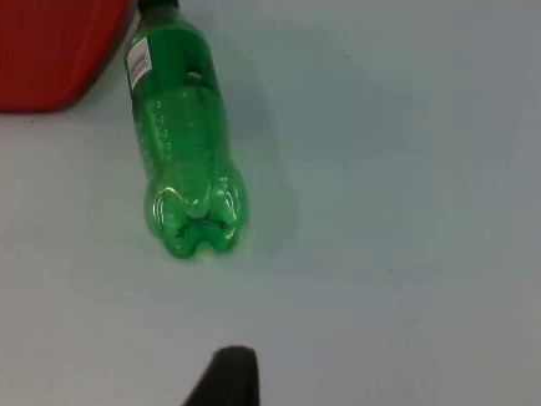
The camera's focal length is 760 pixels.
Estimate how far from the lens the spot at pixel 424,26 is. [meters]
0.61
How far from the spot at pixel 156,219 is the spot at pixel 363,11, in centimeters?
28
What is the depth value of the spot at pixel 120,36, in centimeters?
61
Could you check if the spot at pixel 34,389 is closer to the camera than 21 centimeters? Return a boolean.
false
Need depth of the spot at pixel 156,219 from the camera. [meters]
0.46
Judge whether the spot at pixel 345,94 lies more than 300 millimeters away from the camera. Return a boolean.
true
